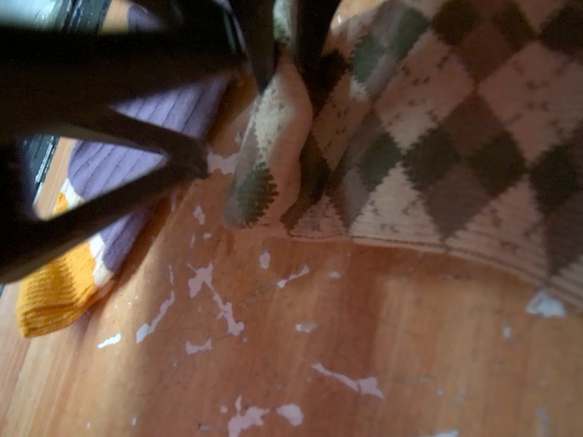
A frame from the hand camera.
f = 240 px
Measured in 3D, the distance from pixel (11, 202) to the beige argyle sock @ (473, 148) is 14.0 cm.
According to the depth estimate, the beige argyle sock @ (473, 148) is 7.0 cm from the camera.
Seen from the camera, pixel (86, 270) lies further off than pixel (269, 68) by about 5.9 cm.
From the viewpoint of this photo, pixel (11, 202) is 7.6 cm away.
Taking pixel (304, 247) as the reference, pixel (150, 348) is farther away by 2.1 cm.
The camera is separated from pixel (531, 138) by 6.5 cm.
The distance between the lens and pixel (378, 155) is 8.0 cm.
